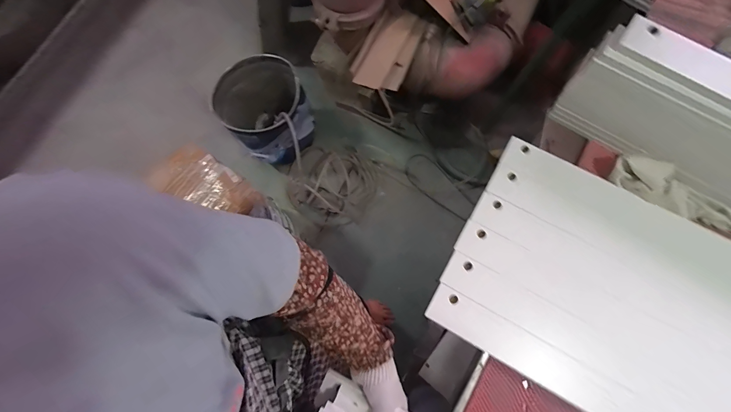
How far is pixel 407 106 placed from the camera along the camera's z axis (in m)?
1.38

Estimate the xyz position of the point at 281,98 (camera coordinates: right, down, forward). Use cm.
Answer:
(-33.4, -42.6, 129.7)

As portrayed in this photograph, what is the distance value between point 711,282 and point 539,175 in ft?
0.98

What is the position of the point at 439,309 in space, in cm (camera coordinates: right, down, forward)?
(12.0, 16.7, 52.5)

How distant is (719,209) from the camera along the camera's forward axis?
0.53 m

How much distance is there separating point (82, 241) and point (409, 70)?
1.04 metres

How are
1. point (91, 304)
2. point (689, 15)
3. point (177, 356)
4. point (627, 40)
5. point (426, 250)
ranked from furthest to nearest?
1. point (426, 250)
2. point (689, 15)
3. point (627, 40)
4. point (177, 356)
5. point (91, 304)

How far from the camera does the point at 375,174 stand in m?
1.34

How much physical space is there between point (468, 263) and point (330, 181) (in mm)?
854

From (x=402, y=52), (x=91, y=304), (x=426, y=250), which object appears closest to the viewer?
(x=91, y=304)

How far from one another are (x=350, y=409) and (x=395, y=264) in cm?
81.7

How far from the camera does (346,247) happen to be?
1.29 meters

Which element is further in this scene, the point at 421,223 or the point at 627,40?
the point at 421,223

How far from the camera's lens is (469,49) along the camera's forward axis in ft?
3.33

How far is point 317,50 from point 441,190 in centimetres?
73.4

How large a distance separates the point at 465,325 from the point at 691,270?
367 millimetres

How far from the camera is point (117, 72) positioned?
160.4 centimetres

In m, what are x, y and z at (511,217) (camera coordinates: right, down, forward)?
(0.251, 0.019, 0.560)

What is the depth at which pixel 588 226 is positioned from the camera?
0.56 m

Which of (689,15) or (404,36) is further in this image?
(404,36)

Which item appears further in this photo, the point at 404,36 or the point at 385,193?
the point at 385,193

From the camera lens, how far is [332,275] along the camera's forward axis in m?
0.43

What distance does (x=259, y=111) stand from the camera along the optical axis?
131.7cm
